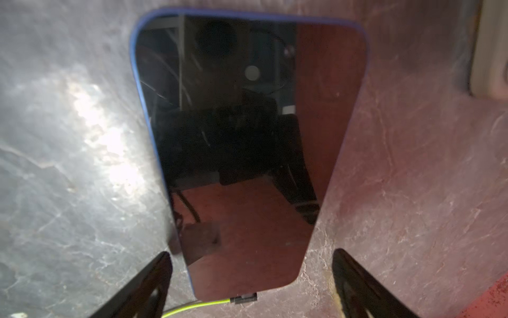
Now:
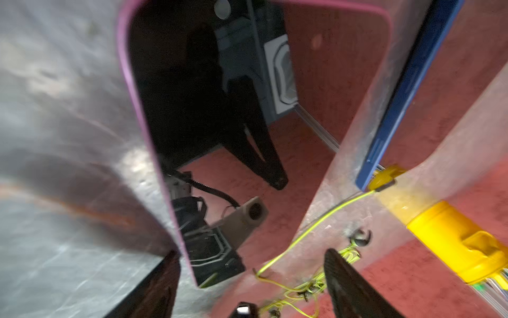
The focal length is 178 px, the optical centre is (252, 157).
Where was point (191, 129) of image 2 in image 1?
moved
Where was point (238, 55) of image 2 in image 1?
moved
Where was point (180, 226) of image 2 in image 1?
moved
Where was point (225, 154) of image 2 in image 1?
moved
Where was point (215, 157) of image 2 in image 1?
moved
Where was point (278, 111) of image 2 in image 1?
moved
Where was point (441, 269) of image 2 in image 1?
out of view
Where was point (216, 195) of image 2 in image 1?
moved
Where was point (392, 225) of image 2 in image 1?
out of view
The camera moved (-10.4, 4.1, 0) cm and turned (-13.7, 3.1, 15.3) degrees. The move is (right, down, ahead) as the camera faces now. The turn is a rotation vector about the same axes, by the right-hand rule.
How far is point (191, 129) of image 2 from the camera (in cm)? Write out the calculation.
Same point in image 1: it moved, so can't triangulate
Estimated depth ≈ 5.6 cm
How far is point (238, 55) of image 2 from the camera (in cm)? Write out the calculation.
Same point in image 1: it moved, so can't triangulate
Estimated depth ≈ 4.9 cm
